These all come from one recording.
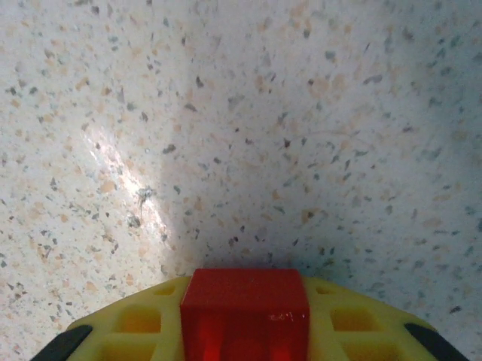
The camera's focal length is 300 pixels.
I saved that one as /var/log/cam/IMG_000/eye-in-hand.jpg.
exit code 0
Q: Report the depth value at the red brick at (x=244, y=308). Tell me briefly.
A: 7.1 cm from the camera.
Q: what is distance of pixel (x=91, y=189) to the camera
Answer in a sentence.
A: It's 9.5 cm away.
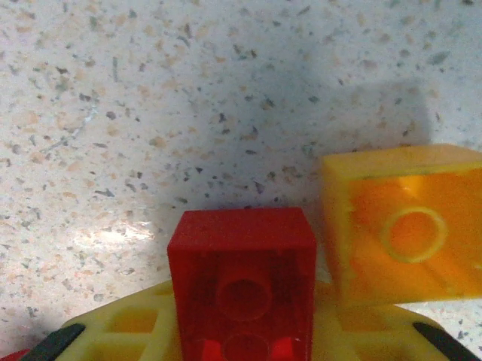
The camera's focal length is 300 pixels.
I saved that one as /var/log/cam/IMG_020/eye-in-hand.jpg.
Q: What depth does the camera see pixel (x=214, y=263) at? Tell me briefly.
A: Somewhere near 6.3 cm.
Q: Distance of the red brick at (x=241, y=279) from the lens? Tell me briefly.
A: 6.1 cm or so.
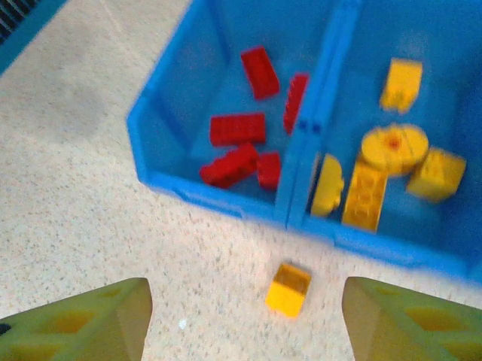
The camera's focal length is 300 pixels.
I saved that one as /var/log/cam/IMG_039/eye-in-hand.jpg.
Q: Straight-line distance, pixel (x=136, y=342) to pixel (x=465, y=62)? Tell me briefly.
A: Roughly 38.7 cm in a straight line.
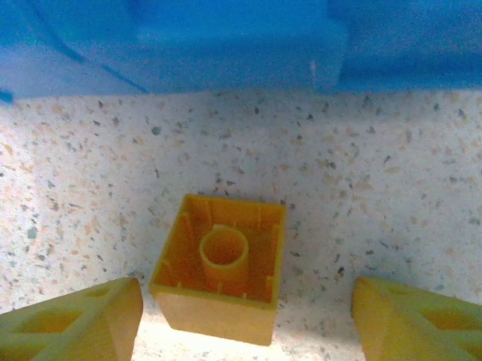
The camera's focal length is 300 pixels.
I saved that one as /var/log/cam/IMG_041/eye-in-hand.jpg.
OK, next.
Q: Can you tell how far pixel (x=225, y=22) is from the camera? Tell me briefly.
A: Looks like 4.2 cm.
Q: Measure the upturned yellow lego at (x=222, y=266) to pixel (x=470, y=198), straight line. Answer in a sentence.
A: It's about 7.6 cm.
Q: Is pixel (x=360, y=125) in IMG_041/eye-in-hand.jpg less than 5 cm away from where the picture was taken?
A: No.
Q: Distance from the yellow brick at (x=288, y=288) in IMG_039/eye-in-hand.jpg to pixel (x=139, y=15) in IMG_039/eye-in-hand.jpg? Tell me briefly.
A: About 46.9 cm.
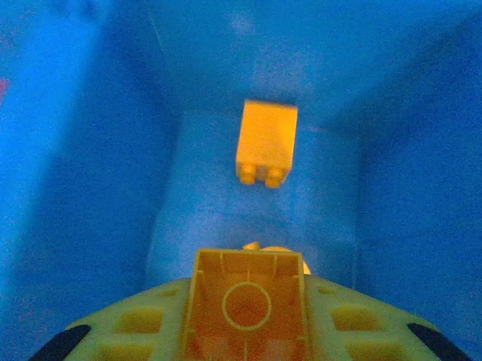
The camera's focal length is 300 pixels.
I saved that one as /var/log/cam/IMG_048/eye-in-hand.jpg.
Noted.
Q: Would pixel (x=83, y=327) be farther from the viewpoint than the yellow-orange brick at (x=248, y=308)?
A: No.
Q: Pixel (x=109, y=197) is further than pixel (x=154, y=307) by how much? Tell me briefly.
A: 5.2 cm behind.
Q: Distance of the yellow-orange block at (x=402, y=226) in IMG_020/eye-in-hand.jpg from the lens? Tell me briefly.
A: About 7.0 cm.
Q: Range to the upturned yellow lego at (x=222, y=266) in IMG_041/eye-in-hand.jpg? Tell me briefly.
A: Roughly 7.6 cm from the viewpoint.
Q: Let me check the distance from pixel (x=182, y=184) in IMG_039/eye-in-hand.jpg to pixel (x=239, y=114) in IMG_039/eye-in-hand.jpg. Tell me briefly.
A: Looks like 11.3 cm.
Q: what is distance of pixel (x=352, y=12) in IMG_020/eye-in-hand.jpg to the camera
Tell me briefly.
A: 6.8 cm from the camera.
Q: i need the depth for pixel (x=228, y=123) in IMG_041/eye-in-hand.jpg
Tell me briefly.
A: About 9.7 cm.
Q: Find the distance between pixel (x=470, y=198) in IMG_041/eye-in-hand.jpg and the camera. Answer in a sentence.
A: It's about 8.7 cm away.
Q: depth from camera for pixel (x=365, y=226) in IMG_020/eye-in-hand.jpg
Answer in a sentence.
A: The depth is 7.1 cm.
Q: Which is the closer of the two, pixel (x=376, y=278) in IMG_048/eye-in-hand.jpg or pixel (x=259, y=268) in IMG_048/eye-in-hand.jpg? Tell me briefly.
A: Going with pixel (x=259, y=268) in IMG_048/eye-in-hand.jpg.
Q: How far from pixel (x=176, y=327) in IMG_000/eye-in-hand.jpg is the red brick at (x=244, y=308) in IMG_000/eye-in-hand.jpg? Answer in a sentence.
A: My estimate is 1.7 cm.
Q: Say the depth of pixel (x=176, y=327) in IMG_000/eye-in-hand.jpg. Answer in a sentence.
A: That's 6.3 cm.
